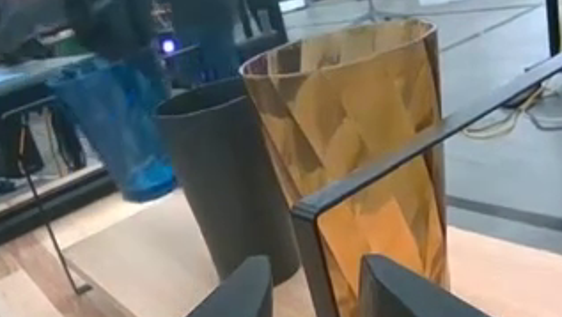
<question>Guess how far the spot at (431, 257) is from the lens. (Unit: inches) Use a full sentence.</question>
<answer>The spot at (431, 257) sits 10.9 in from the camera.</answer>
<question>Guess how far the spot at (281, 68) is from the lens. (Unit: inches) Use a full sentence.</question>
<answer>The spot at (281, 68) sits 11.5 in from the camera.</answer>
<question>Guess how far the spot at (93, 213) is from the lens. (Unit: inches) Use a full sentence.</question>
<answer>The spot at (93, 213) sits 29.1 in from the camera.</answer>
